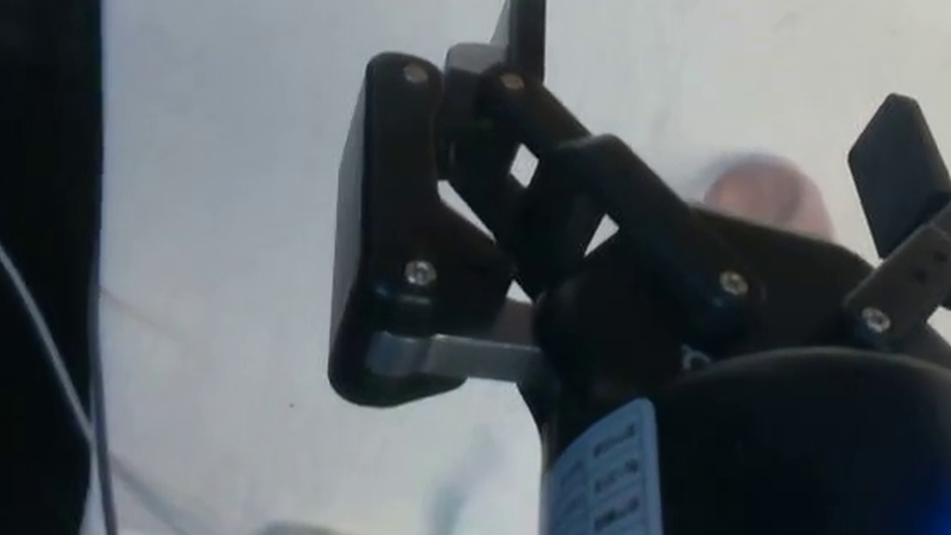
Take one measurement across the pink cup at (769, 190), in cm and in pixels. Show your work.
Actual size ≈ 5.7 cm
Edges: (717, 177), (824, 204)
Size in the image = √((824 − 717)² + (204 − 177)²) = 110 px
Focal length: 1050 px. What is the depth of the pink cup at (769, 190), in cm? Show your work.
Distance from the camera = focal length × actual size / size in the image = 1050 × 5.7 / 110 = 54.4 cm
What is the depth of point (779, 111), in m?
0.51
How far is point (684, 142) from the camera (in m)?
0.53
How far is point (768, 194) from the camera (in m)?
0.53
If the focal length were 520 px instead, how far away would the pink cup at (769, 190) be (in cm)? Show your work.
Distance from the camera = focal length × actual size / size in the image = 520 × 5.7 / 110 = 26.9 cm
